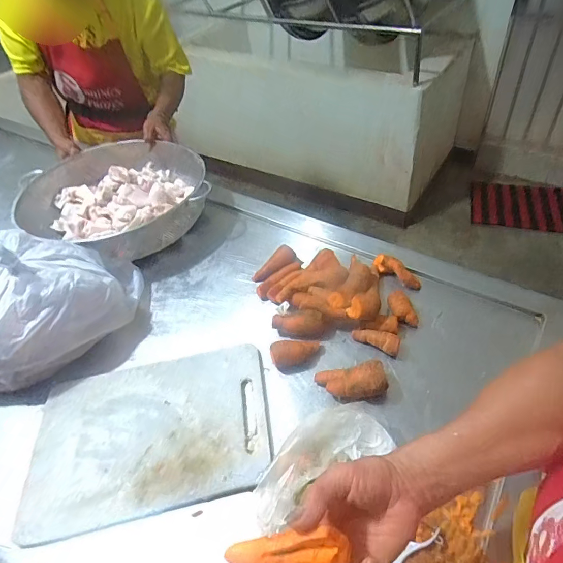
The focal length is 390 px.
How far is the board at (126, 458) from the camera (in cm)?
60.6
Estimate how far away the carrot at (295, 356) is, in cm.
68.3
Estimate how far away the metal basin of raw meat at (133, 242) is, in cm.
93.9
